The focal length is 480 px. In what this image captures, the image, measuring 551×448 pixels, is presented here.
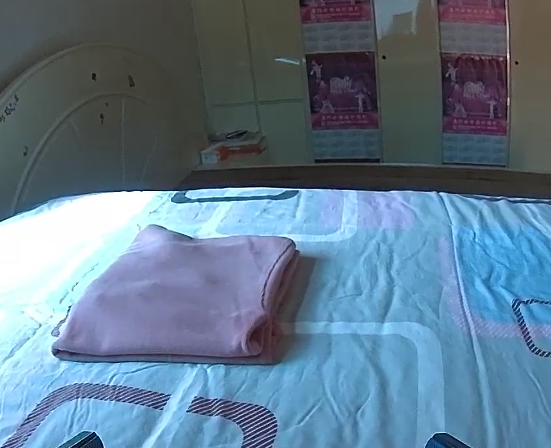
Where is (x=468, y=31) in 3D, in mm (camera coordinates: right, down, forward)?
(1083, -1145, 2482)

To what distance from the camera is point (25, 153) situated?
1.33 m

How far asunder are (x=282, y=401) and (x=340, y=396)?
0.06 meters

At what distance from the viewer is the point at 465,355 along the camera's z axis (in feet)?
1.50

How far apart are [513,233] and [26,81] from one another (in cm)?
137.9

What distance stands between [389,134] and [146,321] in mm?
2510

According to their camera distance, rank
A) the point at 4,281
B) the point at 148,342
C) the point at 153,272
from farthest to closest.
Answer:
the point at 4,281
the point at 153,272
the point at 148,342

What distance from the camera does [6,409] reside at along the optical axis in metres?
0.44

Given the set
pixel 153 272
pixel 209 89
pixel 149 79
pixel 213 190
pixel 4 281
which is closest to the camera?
pixel 153 272

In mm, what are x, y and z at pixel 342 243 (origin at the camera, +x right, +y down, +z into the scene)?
(100, 28, 727)

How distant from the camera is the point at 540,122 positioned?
101.48 inches

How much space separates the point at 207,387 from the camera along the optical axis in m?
0.46

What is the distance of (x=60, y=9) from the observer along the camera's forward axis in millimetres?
1555

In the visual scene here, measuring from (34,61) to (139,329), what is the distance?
4.315 ft

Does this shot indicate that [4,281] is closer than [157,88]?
Yes

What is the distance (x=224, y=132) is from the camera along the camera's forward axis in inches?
117.75

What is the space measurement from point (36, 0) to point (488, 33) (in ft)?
7.47

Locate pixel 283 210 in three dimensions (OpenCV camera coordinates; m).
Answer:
(0.014, -0.025, 0.870)

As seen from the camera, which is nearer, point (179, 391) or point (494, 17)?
point (179, 391)

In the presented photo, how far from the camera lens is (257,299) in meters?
0.55

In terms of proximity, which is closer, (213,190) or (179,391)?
(179,391)

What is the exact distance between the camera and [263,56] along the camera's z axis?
277.7 cm

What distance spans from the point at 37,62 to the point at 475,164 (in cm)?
237.8
